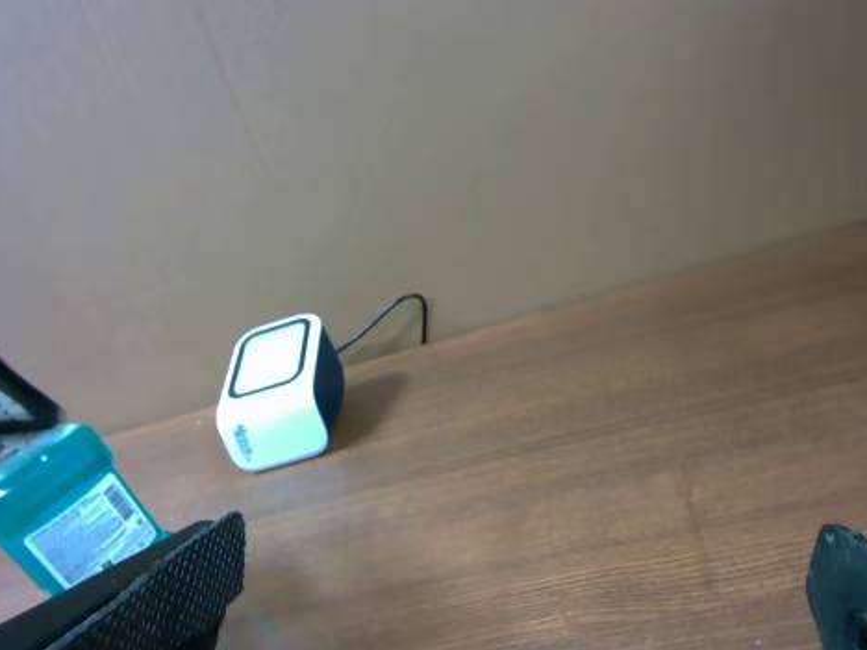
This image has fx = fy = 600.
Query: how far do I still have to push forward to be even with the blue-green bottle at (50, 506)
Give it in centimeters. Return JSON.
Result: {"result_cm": 19.8}
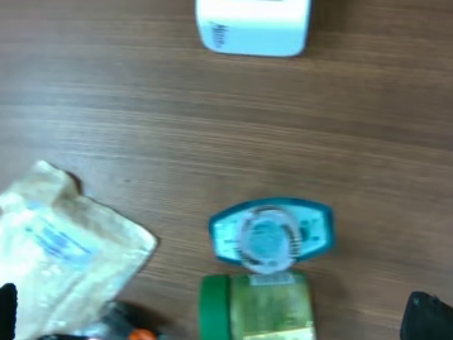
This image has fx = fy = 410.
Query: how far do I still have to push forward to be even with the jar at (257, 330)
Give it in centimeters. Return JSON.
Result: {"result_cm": 14.2}
